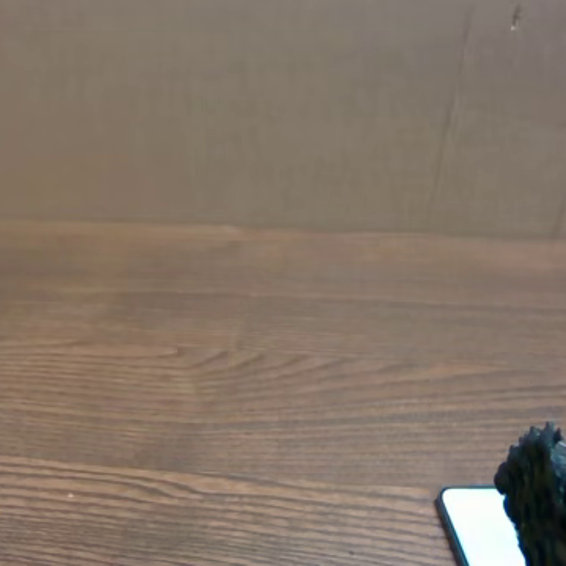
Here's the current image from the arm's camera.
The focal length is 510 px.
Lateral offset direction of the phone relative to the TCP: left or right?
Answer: Aligning the TCP with the phone requires a shift to the right.
